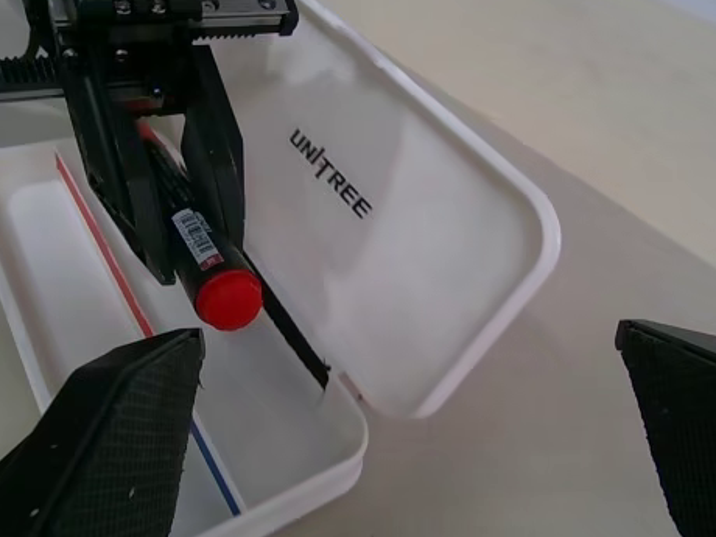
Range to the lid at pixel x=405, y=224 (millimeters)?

about 194 millimeters

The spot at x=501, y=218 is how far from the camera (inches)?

about 6.7 inches

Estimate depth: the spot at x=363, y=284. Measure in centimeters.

about 20.5 centimeters

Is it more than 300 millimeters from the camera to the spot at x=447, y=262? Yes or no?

no

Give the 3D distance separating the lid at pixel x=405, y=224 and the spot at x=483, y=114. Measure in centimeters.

about 23.5 centimeters

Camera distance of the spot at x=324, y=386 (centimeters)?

about 20.6 centimeters

